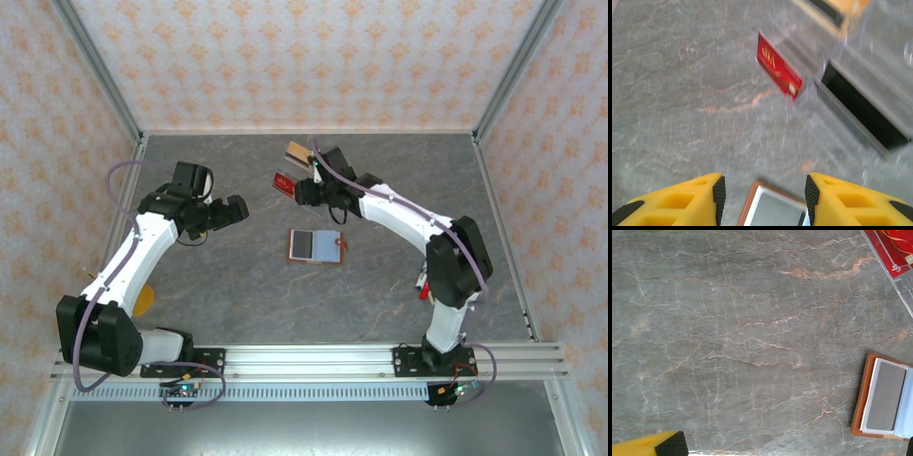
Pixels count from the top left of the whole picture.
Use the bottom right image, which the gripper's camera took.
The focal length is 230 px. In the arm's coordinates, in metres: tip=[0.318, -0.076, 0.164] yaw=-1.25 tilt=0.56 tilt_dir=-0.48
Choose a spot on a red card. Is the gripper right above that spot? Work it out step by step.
Red card: at (900, 239)
Spot straight below the gripper: (737, 382)
Gap right in the picture ≈ 0.187 m
Gap up in the picture ≈ 0.157 m
Picture right, in the arm's axes = (cos(yaw), sin(yaw)) = (cos(-1.25), sin(-1.25)) = (0.315, -0.949)
Picture up, in the arm's axes = (-sin(yaw), cos(yaw)) = (0.949, 0.315)
Move = gap right × picture right + gap up × picture up = 0.187 × (0.315, -0.949) + 0.157 × (0.949, 0.315) = (0.208, -0.128) m
Goal = tip + move = (0.318, -0.076) + (0.208, -0.128) = (0.526, -0.204) m
Length of the move = √(0.208² + (-0.128)²) = 0.244 m
Lined up (within 0.02 m)? 0.244 ≥ 0.02, so no
